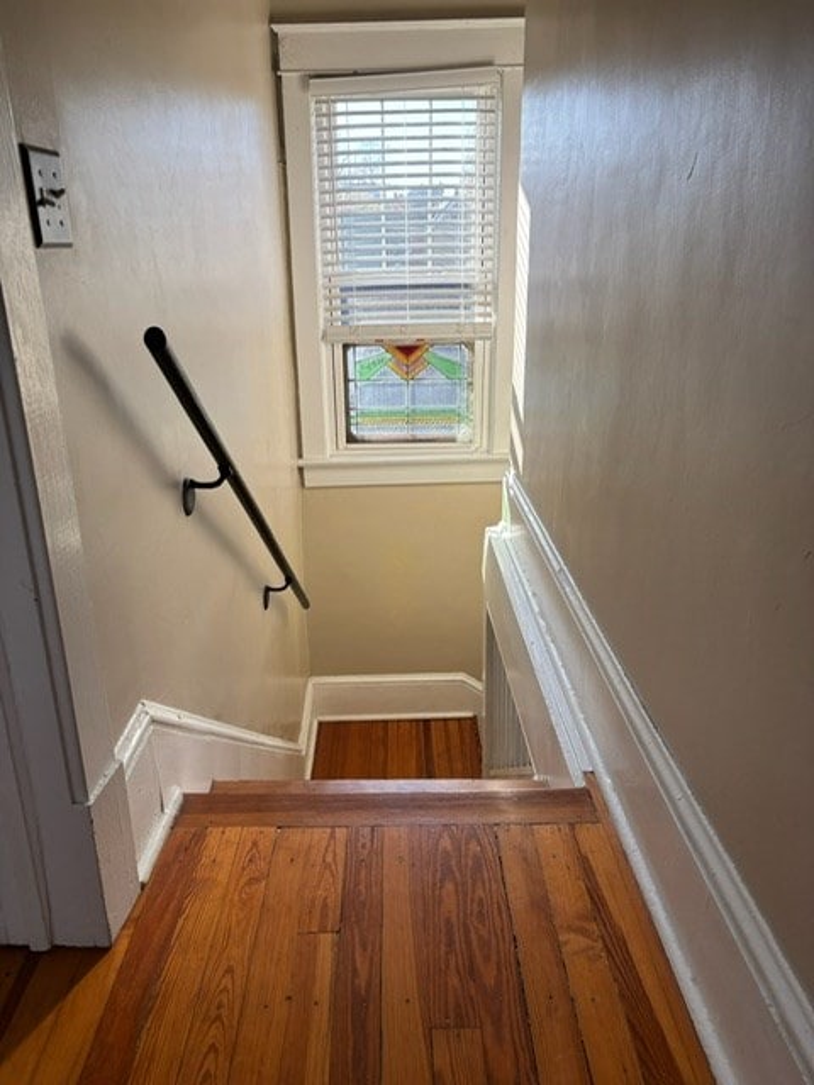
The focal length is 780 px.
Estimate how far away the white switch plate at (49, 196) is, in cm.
100.0
